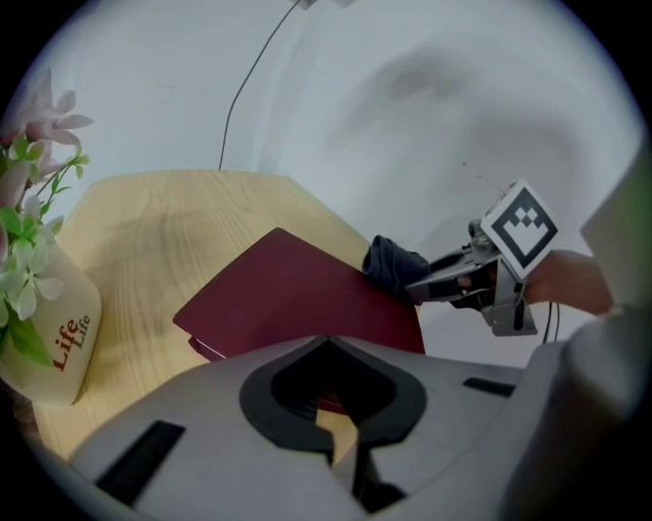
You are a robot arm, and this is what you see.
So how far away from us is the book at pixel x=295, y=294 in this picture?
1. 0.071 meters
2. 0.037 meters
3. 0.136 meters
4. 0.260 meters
3
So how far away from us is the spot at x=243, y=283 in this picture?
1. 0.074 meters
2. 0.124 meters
2
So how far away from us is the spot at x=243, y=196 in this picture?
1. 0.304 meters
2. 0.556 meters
1
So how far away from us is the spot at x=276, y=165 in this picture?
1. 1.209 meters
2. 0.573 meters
2
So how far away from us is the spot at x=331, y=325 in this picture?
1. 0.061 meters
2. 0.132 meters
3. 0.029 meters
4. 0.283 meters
2
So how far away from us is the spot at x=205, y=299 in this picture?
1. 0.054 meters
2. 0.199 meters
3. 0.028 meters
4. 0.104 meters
4
